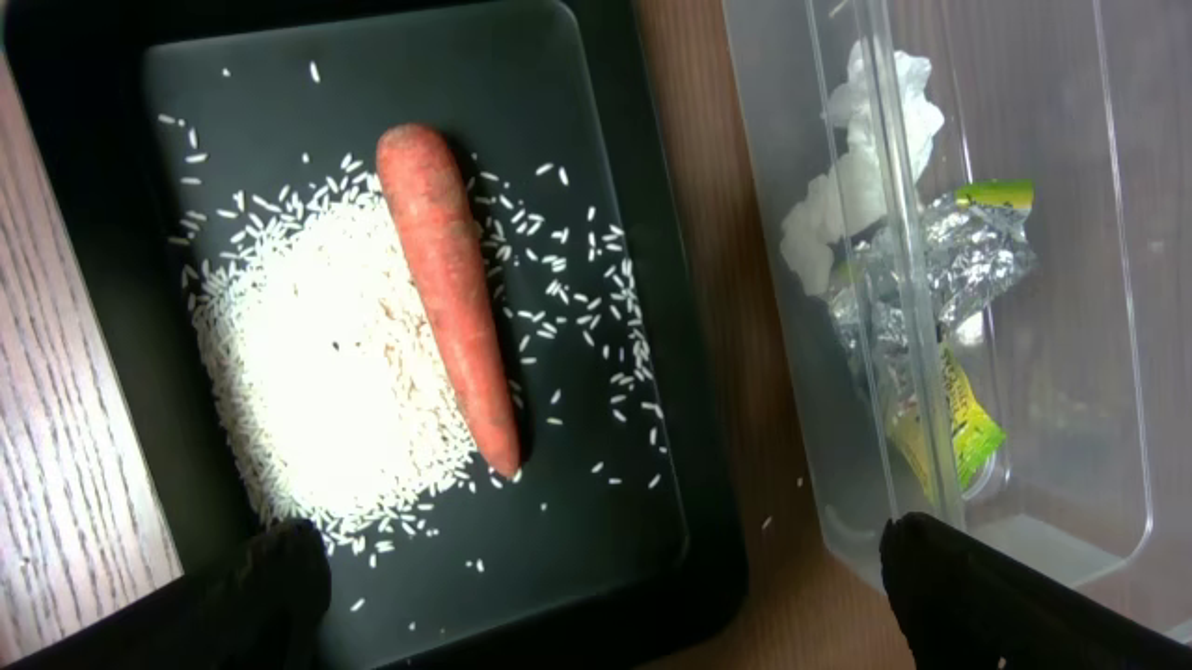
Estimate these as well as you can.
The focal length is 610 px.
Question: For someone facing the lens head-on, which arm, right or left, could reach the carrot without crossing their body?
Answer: right

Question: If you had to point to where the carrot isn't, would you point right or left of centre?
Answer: right

